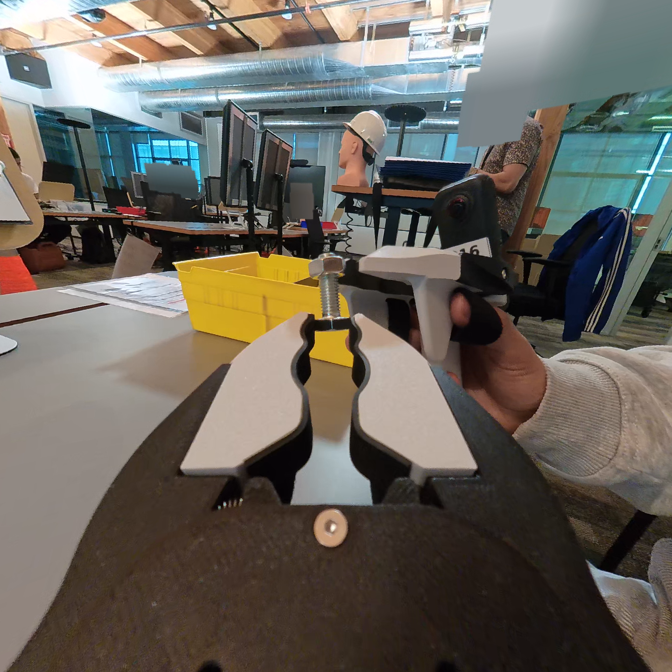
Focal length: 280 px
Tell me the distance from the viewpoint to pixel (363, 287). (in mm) 171mm
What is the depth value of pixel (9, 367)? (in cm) 30.7cm
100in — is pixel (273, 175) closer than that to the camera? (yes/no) yes
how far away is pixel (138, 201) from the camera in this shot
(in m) 4.106m
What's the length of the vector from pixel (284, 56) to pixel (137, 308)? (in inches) 206.6in
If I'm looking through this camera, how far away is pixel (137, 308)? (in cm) 50.6cm
